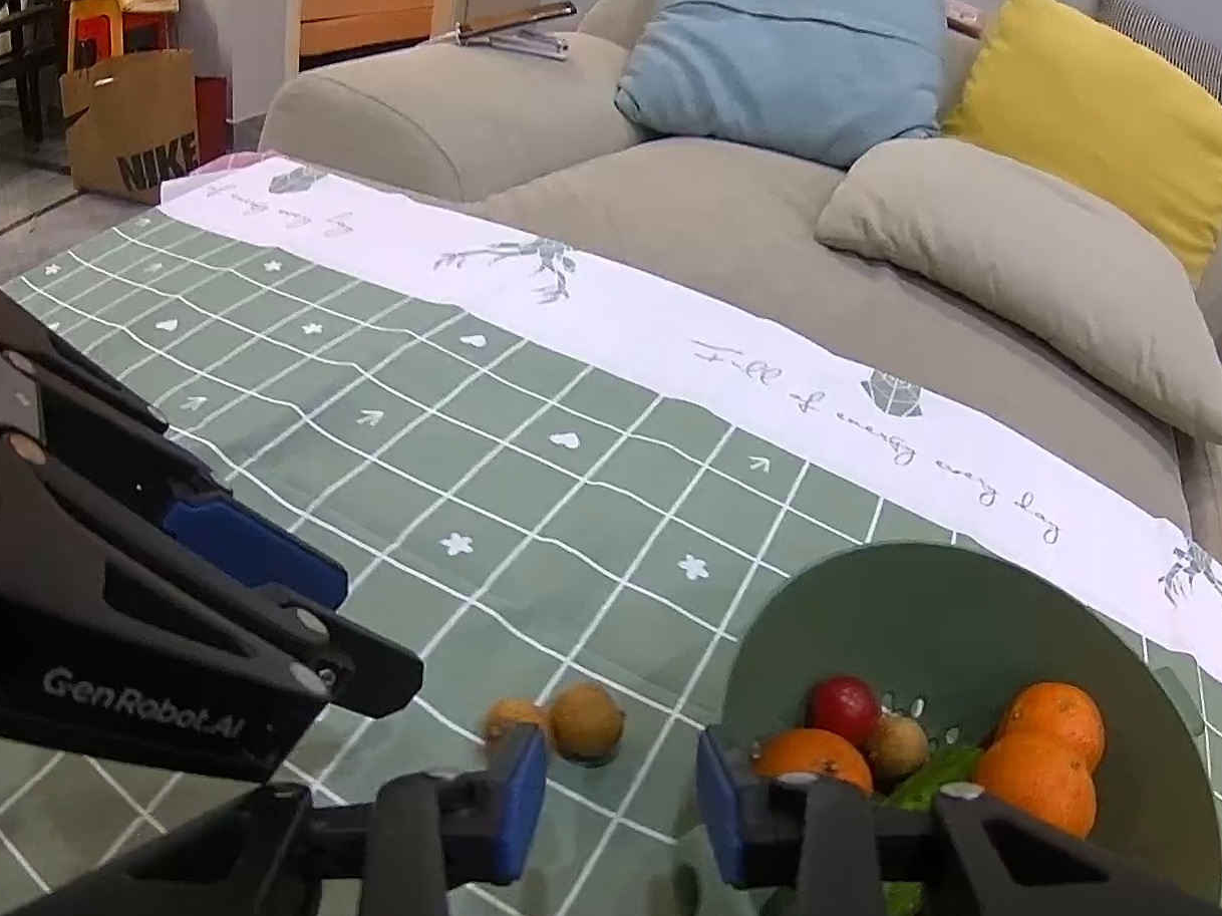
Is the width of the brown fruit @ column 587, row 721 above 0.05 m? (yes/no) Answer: No
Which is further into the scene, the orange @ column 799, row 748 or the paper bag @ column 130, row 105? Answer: paper bag
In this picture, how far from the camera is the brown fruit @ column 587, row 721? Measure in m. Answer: 0.258
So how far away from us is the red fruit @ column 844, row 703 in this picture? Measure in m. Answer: 0.270
